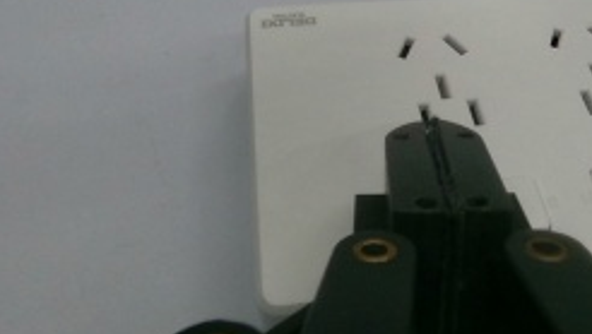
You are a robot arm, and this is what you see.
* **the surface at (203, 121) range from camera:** 16 cm
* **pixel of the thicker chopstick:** no thicker chopstick in this image
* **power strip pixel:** (588, 126)
